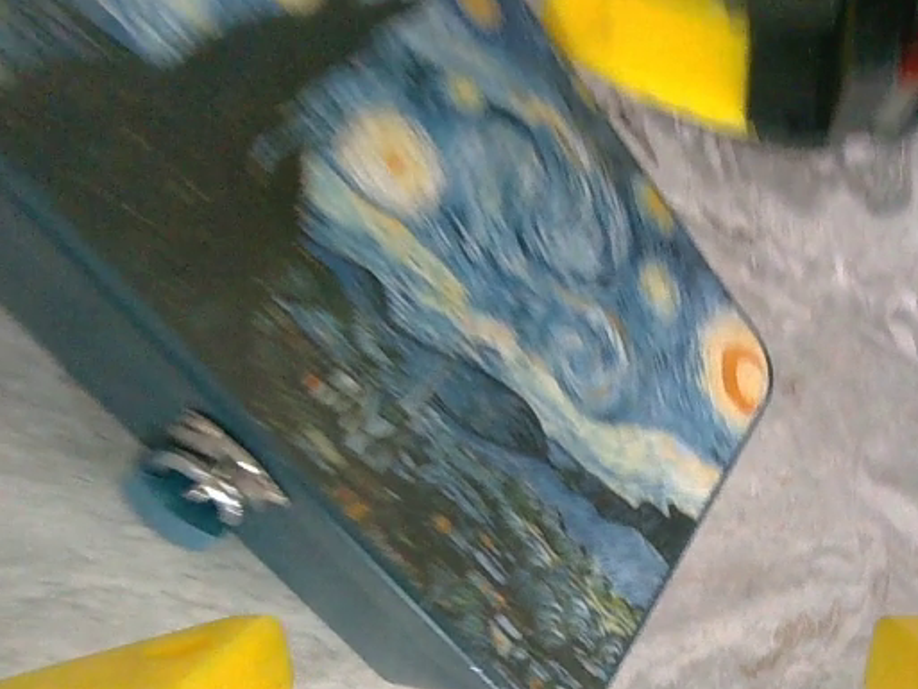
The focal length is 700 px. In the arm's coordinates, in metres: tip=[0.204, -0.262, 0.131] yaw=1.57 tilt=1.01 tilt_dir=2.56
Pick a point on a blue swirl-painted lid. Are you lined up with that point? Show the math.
Blue swirl-painted lid: pixel (507, 319)
Going straight down, the gripper lands at: (409, 644)
Offset right in the image: about 0.014 m
Offset up in the image: about 0.065 m
Image right, in the arm's axes = (cos(yaw), sin(yaw)) = (cos(1.57), sin(1.57)) = (0.001, 1.000)
Image up, in the arm's axes = (-sin(yaw), cos(yaw)) = (-1.000, 0.001)
Move = offset right * image right + offset up * image up = 0.014 * (0.001, 1.000) + 0.065 * (-1.000, 0.001) = (-0.065, 0.014) m
New position = tip + move = (0.204, -0.262) + (-0.065, 0.014) = (0.139, -0.248) m
Length of the move = sqrt((-0.065)^2 + 0.014^2) = 0.066 m
Lined up (within 0.02 m)? 0.066 >= 0.02, so no
